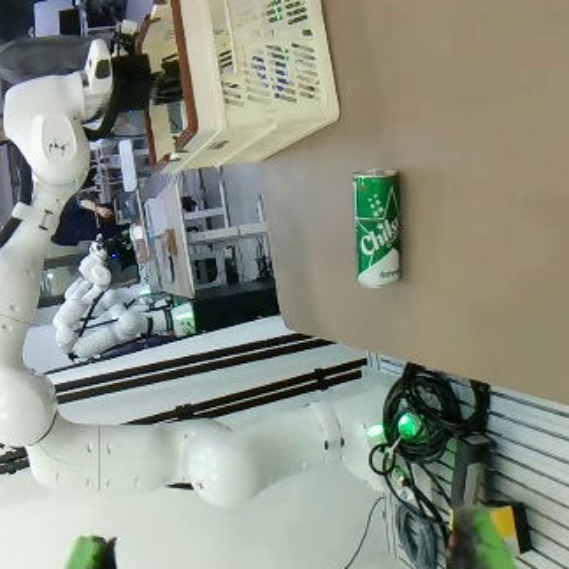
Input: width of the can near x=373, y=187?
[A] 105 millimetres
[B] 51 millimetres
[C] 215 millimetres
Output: [B] 51 millimetres
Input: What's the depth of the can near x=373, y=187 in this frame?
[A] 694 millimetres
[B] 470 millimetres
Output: [A] 694 millimetres
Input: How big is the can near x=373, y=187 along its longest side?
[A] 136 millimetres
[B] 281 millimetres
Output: [A] 136 millimetres
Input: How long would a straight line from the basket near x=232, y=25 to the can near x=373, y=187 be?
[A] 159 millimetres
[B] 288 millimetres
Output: [B] 288 millimetres
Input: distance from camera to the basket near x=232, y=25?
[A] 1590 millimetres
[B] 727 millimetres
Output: [B] 727 millimetres
